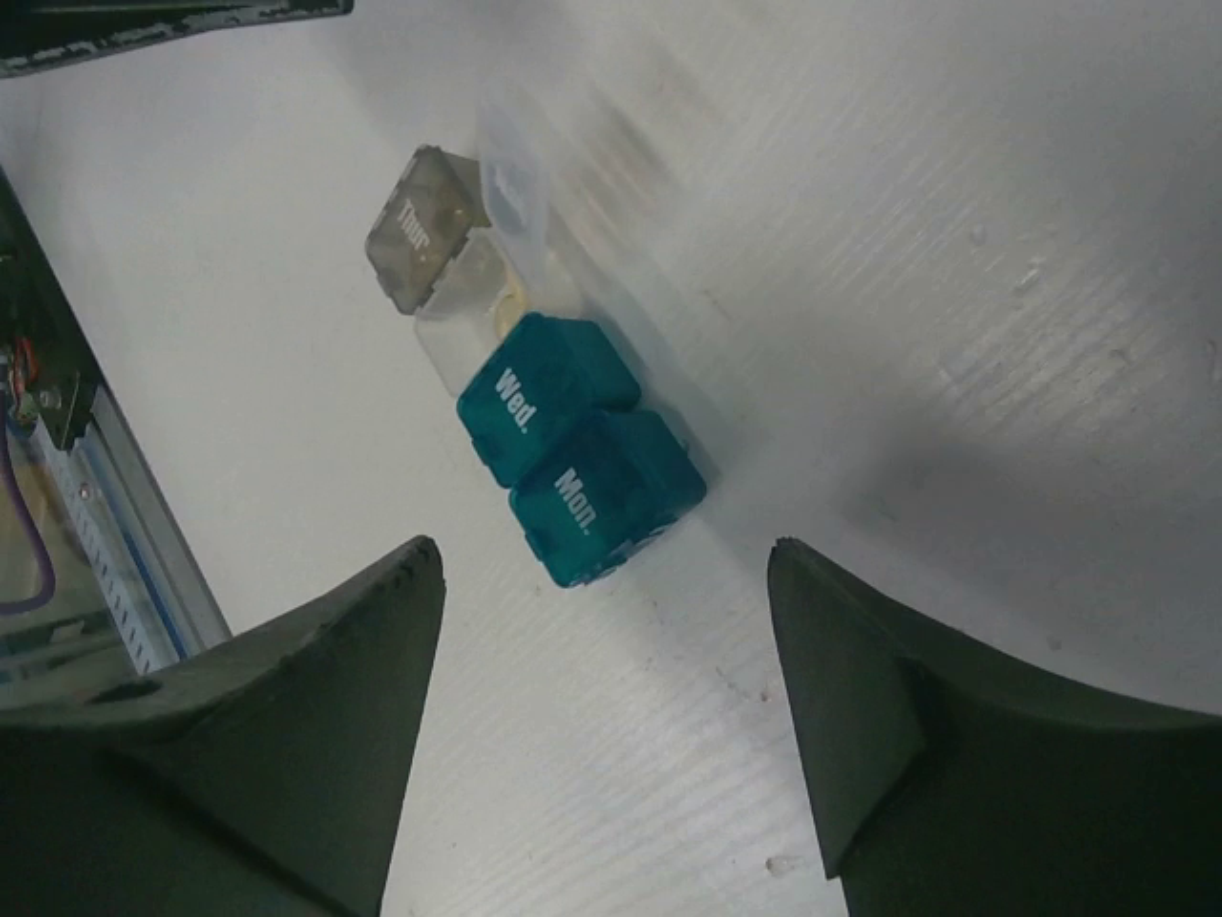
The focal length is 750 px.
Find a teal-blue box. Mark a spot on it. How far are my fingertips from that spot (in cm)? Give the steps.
Where the fingertips would meet: pixel (606, 552), depth ≈ 14.9 cm
Teal-blue box: pixel (558, 371), depth ≈ 16.9 cm
Ahead = object depth − fingertip depth = 16.9 − 14.9 = 2.0 cm
Right of the fingertips ≈ -1.1 cm
Down from the fingertips ≈ -3.9 cm
Distance = √(ahead² + right² + down²) = √(2.0² + (-1.1)² + (-3.9)²) = 4.5 cm
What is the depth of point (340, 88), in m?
0.240
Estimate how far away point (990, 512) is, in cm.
13.9
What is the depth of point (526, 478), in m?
0.179
